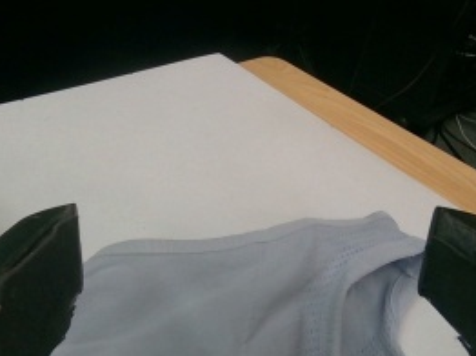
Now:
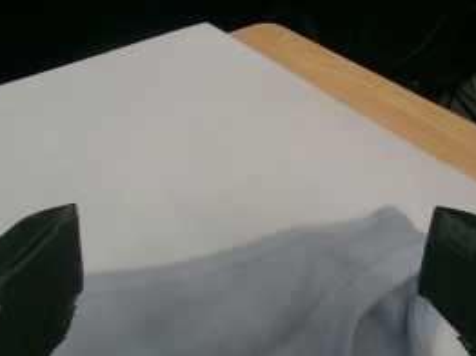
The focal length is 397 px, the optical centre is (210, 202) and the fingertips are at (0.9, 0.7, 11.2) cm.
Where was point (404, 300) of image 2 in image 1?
[381, 280]
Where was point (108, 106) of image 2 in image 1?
[130, 119]
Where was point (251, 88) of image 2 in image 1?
[257, 110]
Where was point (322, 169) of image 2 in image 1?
[316, 179]
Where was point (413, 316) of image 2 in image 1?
[390, 294]
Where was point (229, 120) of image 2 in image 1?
[238, 136]
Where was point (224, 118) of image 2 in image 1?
[233, 134]
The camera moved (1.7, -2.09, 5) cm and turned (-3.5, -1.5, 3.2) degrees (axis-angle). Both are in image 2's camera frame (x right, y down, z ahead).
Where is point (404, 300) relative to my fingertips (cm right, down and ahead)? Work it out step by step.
Same point in image 1: (381, 280)
Lens distortion: small
Corrected for the turn = (381, 280) rotated by (3.5, 1.5, -3.2) degrees = (395, 246)
Disparity in y = 246 - 300 = -54 px
Pixels from centre = 246 - 202 = 44 px
Depth = (focal length * move down - pixels from centre * move ahead) / disparity = (397 * (-2.09) - 44 * 5) / (-54) = (-829.73 - 220) / (-54) = -1049.73 / (-54) = 19.4 cm
Right of the camera = (x - centre x) * depth / focal length = (404 - 210) * 19.4 / 397 = 9.5 cm
Down from the camera = (y - centre y) * depth / focal length = (300 - 202) * 19.4 / 397 = 4.8 cm
From the fingertips = (right, down, depth) - fingertips = (9.5, 4.8, 19.4) - (0.9, 0.7, 11.2) = (8.6, 4.1, 8.2) cm
If I closed now, would that point be between the fingertips? no
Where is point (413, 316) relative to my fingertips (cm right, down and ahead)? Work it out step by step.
Same point in image 1: (390, 294)
Lens distortion: small
Corrected for the turn = (390, 294) rotated by (3.5, 1.5, -3.2) degrees = (405, 259)
Disparity in y = 259 - 316 = -57 px
Pixels from centre = 259 - 202 = 57 px
Depth = (focal length * move down - pixels from centre * move ahead) / disparity = (397 * (-2.09) - 57 * 5) / (-57) = (-829.73 - 285) / (-57) = -1114.73 / (-57) = 19.6 cm
Right of the camera = (x - centre x) * depth / focal length = (413 - 210) * 19.6 / 397 = 10.0 cm
Down from the camera = (y - centre y) * depth / focal length = (316 - 202) * 19.6 / 397 = 5.6 cm
From the fingertips = (right, down, depth) - fingertips = (10.0, 5.6, 19.6) - (0.9, 0.7, 11.2) = (9.1, 4.9, 8.4) cm
If I closed now, would that point be between the fingertips? no
